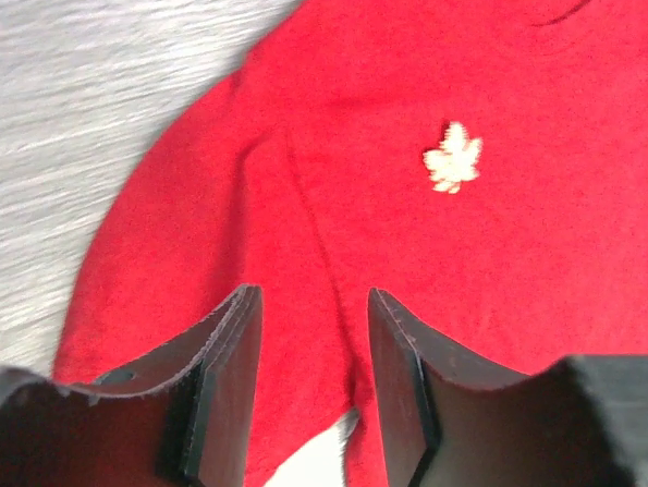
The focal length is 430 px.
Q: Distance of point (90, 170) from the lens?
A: 0.19 m.
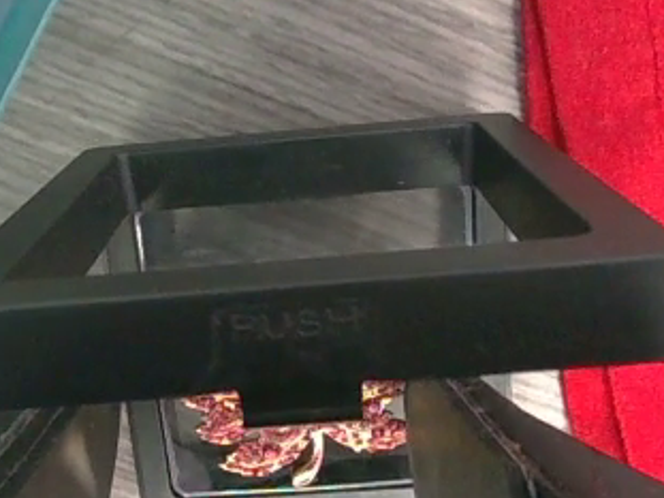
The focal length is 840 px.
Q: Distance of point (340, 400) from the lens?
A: 0.08 m.
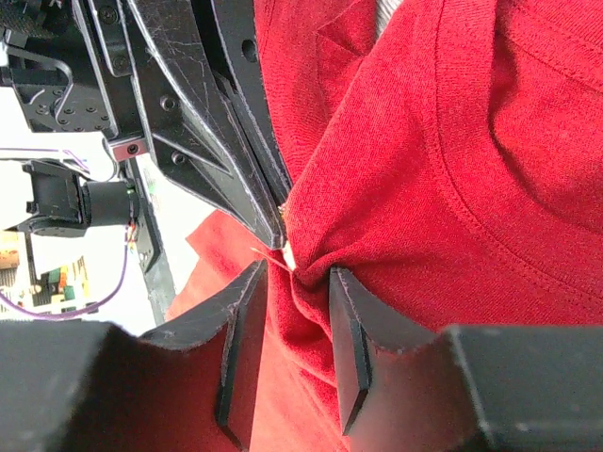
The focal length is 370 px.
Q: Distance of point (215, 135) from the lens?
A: 0.15 m.
